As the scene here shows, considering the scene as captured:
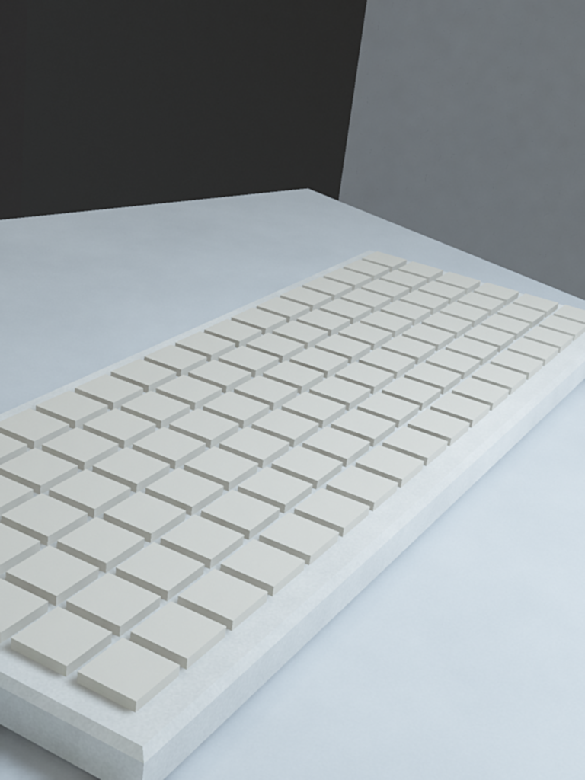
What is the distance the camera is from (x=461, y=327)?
19.38 inches

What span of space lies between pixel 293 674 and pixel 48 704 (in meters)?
0.067

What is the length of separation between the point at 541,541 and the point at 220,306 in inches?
8.20

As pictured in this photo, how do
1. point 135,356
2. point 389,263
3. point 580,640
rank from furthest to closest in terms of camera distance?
point 389,263
point 135,356
point 580,640

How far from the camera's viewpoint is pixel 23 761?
25.8cm

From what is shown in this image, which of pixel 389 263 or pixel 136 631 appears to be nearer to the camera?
pixel 136 631

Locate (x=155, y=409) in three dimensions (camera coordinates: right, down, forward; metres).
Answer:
(-0.044, 0.006, 0.386)

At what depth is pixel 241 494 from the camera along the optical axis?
342mm

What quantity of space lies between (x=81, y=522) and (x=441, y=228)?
2.440 metres

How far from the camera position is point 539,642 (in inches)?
12.70

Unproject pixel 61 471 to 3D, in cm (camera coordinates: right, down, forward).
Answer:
(-6.6, 2.3, 34.1)

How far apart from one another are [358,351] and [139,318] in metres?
0.104

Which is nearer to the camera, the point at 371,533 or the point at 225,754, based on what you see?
the point at 225,754

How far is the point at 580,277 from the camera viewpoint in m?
2.775

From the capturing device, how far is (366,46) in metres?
2.516

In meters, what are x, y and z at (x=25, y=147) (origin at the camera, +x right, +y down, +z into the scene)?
(-0.274, -0.249, 1.228)

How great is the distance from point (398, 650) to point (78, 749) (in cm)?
9.4

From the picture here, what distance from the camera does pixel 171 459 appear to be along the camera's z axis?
35.6 cm

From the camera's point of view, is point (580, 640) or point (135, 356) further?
point (135, 356)

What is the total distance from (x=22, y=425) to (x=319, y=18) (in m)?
1.157

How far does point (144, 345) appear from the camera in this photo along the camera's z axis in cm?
47.8

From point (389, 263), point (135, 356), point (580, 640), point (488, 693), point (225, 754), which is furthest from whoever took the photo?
point (389, 263)

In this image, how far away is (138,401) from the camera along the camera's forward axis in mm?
390
